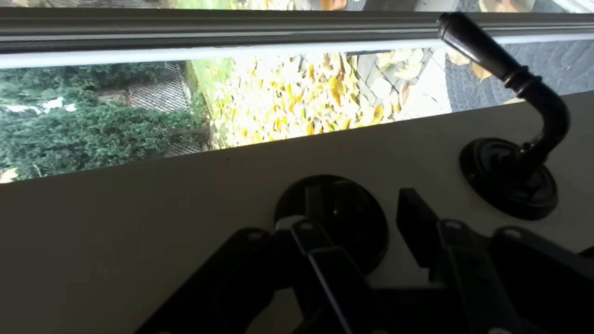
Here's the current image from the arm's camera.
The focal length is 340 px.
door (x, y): (x=139, y=241)
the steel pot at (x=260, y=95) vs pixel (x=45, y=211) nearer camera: Not in frame.
